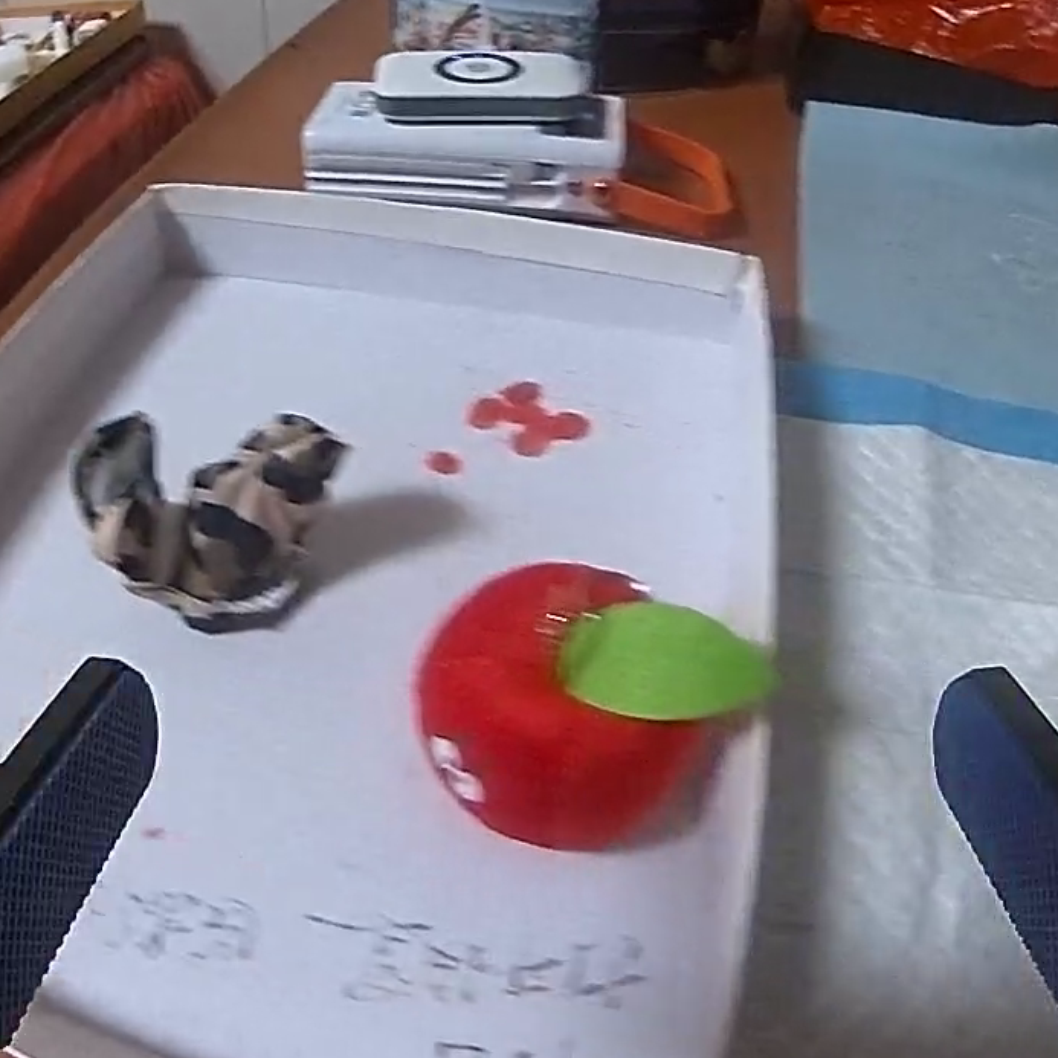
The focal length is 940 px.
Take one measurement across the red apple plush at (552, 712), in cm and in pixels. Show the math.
True size ≈ 6.8 cm
Endpoints: (493, 578), (612, 845)
Apparent size = √((612 − 493)² + (845 − 578)²) = 292 px
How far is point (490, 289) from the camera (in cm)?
36.9
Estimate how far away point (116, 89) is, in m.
0.746
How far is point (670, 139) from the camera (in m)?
0.471
